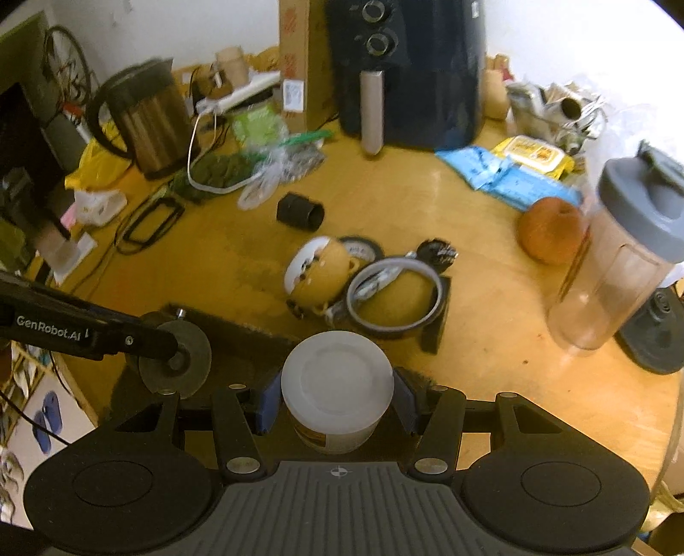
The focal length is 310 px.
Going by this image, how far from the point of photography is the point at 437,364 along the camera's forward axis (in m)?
0.273

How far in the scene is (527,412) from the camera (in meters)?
0.077

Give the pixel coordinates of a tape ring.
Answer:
[396, 299]

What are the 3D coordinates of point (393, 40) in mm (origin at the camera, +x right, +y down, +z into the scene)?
(79, -365, 344)

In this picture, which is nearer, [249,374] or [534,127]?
[249,374]

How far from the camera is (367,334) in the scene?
269 mm

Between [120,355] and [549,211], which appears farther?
[120,355]

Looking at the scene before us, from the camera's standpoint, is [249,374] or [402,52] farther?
[402,52]

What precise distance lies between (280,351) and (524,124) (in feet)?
1.715

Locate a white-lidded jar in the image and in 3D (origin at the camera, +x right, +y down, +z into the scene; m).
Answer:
(337, 391), at (0.000, 0.040, 0.132)

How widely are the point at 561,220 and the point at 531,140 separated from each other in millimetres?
232

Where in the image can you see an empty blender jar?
(620, 265)

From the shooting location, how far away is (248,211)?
0.452m

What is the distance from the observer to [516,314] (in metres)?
0.289

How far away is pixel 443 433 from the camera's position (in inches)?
2.78

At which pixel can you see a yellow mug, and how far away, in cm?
(323,274), 28.6 cm

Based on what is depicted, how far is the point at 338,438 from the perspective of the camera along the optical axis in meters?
0.125

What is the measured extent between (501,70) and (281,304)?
526 millimetres

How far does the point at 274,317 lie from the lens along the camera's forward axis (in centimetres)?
32.9

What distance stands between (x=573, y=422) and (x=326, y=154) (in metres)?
0.532

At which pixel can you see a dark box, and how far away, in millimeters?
[239,331], 241 millimeters

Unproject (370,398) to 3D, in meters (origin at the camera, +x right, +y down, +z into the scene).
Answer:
(0.014, 0.043, 0.129)
